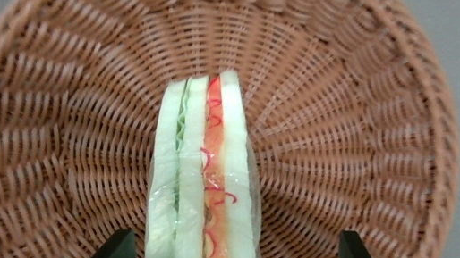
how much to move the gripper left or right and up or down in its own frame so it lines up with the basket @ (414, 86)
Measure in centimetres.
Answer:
You'd move 10.1 cm right and 6.8 cm up.
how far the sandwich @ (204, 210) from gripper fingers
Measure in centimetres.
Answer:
That's about 2.1 cm.
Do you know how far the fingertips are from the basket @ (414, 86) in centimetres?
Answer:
Close to 13.3 cm.
